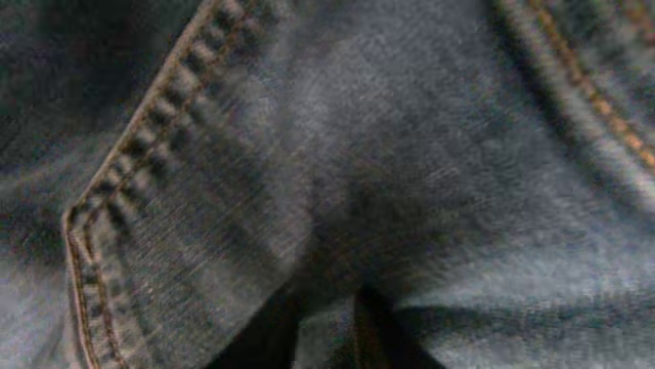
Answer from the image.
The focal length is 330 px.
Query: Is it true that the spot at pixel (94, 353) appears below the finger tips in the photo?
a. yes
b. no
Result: a.
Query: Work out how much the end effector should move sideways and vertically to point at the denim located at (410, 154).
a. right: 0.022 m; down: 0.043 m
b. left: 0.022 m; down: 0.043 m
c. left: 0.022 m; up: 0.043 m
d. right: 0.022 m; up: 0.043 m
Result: d.
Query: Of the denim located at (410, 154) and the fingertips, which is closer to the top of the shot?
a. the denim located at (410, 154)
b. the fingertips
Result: a.
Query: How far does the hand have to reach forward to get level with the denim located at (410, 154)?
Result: 0.006 m
